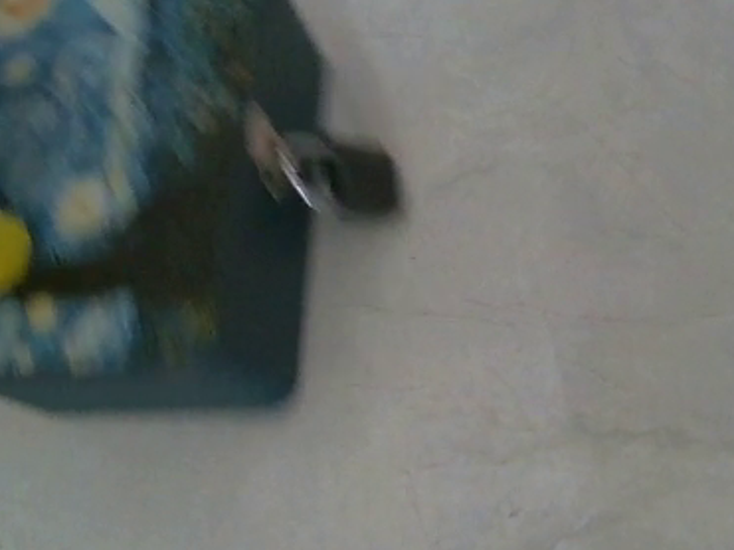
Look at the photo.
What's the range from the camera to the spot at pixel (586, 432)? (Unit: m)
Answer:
0.263
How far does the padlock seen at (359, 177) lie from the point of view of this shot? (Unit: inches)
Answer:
11.8
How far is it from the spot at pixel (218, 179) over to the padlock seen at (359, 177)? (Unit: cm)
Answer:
6.1
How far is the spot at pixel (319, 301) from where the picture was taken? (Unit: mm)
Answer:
313
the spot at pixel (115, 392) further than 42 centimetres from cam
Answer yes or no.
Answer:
No
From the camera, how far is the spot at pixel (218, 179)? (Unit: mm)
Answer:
260
